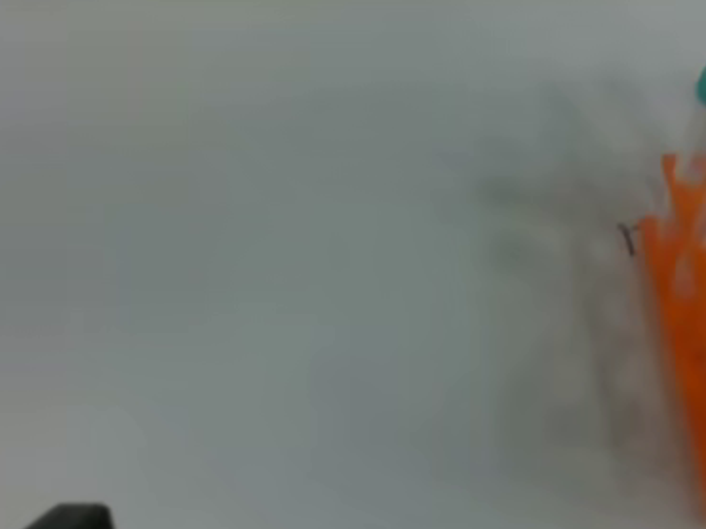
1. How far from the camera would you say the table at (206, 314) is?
The table at (206, 314) sits about 54.7 cm away.
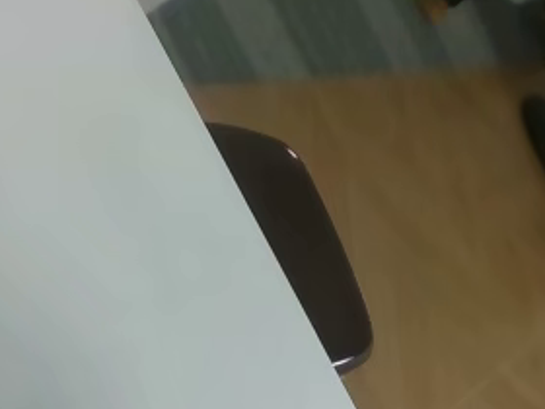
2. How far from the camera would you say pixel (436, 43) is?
Pixel (436, 43) sits about 330.4 cm away.
